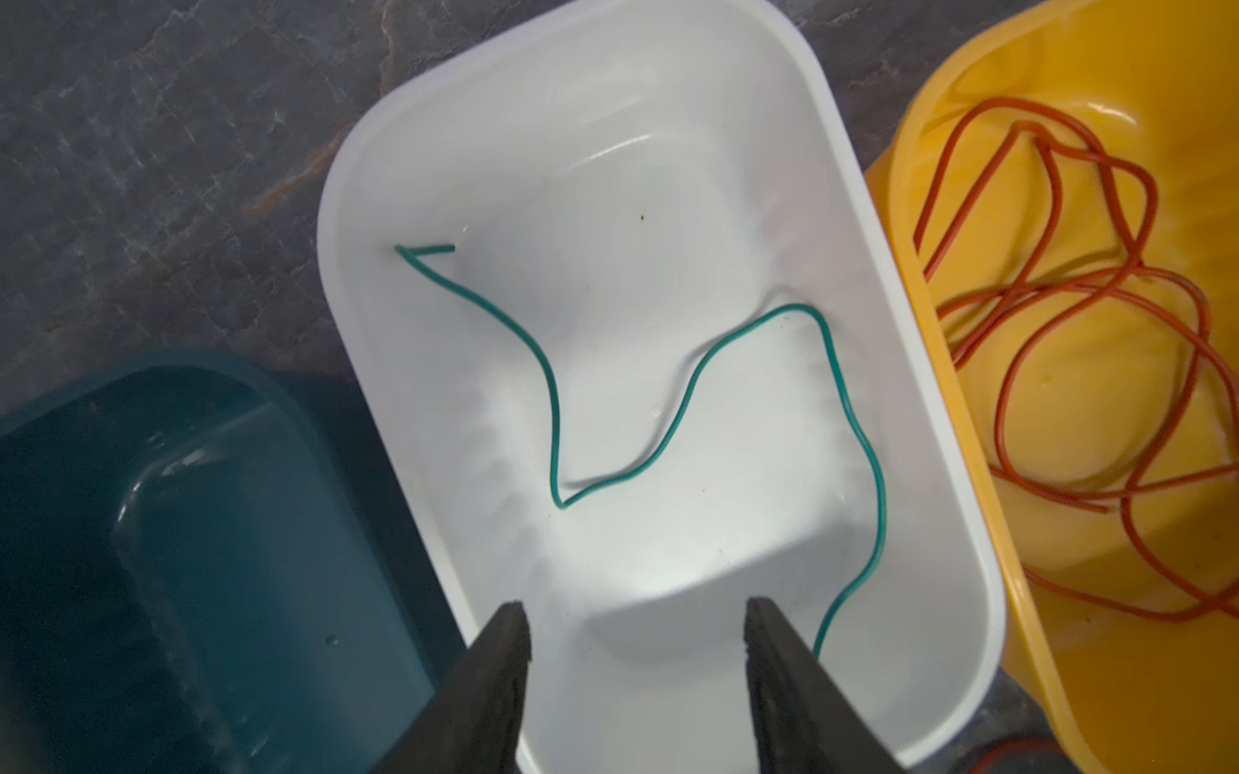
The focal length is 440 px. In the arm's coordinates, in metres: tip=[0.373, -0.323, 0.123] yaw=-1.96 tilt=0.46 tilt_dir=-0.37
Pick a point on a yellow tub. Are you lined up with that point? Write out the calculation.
Yellow tub: at (1133, 684)
Going straight down, the gripper lands at: (624, 497)
Offset right in the image ≈ 0.199 m
Offset up in the image ≈ -0.062 m
Image right, in the arm's axes = (cos(yaw), sin(yaw)) = (cos(-1.96), sin(-1.96)) = (-0.379, -0.925)
Image up, in the arm's axes = (-sin(yaw), cos(yaw)) = (0.925, -0.379)
Move = offset right × image right + offset up × image up = 0.199 × (-0.379, -0.925) + (-0.062) × (0.925, -0.379) = (-0.133, -0.161) m
New position = tip + move = (0.373, -0.323) + (-0.133, -0.161) = (0.240, -0.484) m
Distance to move = √((-0.133)² + (-0.161)²) = 0.209 m
Lined up (within 0.02 m)? 0.209 ≥ 0.02, so no
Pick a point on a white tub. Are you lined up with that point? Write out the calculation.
White tub: at (626, 159)
Going straight down, the gripper lands at: (624, 497)
Offset right in the image ≈ 0.001 m
Offset up in the image ≈ 0.140 m
Image right, in the arm's axes = (cos(yaw), sin(yaw)) = (cos(-1.96), sin(-1.96)) = (-0.379, -0.925)
Image up, in the arm's axes = (-sin(yaw), cos(yaw)) = (0.925, -0.379)
Move = offset right × image right + offset up × image up = 0.001 × (-0.379, -0.925) + 0.140 × (0.925, -0.379) = (0.129, -0.054) m
New position = tip + move = (0.373, -0.323) + (0.129, -0.054) = (0.502, -0.377) m
Distance to move = √(0.129² + (-0.054)²) = 0.140 m
Lined up (within 0.02 m)? 0.140 ≥ 0.02, so no
